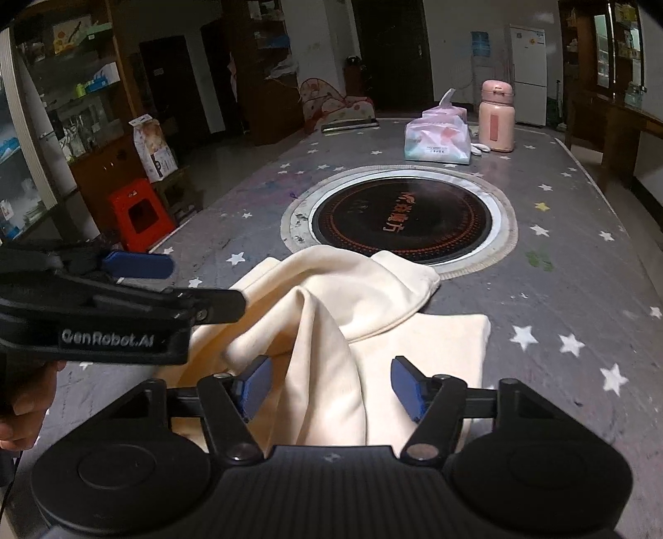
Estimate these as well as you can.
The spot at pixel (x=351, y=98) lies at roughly 331cm from the camera.
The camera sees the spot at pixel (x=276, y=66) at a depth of 312cm.
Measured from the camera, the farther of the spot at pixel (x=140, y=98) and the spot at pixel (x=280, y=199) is the spot at pixel (x=140, y=98).
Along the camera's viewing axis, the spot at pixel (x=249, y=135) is 365cm out.
